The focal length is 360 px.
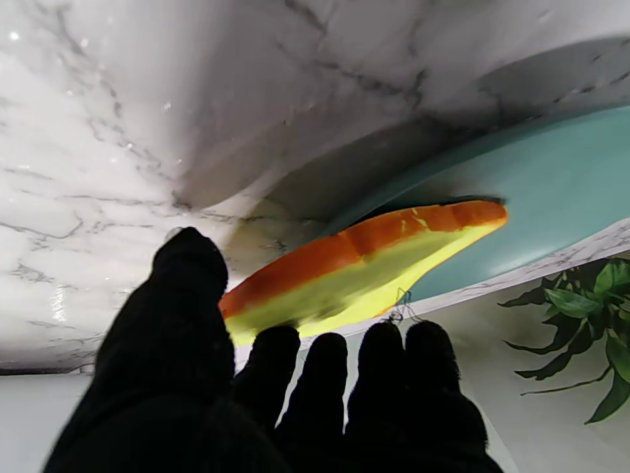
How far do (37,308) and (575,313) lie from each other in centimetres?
76.3

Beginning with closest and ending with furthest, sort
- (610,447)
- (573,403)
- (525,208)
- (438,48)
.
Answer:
(438,48)
(525,208)
(610,447)
(573,403)

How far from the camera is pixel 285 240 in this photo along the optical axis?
16.3cm

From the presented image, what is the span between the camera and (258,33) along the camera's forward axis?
0.07 metres

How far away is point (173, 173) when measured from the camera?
10.3 centimetres

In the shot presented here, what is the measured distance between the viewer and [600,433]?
54.4cm

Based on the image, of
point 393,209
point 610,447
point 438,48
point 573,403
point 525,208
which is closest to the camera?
point 438,48

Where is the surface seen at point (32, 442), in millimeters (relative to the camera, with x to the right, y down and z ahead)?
(-178, 130, 207)

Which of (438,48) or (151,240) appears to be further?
(151,240)

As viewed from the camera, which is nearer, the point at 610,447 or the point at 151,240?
the point at 151,240

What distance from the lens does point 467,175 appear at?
137 millimetres

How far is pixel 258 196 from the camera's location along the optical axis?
0.413ft

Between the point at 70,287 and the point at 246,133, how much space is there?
0.373 feet

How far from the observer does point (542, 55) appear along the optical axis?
10.2 centimetres

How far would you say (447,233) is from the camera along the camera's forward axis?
0.456ft

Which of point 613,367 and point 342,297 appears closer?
point 342,297

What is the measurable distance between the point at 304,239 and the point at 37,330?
156mm

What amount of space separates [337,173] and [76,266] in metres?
0.11

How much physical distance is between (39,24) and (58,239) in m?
0.08

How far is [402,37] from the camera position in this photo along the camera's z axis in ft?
0.28

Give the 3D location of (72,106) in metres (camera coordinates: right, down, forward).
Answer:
(-0.052, -0.028, 0.075)

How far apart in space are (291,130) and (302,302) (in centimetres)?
5.3

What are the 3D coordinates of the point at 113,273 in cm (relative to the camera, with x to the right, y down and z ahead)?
(-8.7, 1.6, 14.8)
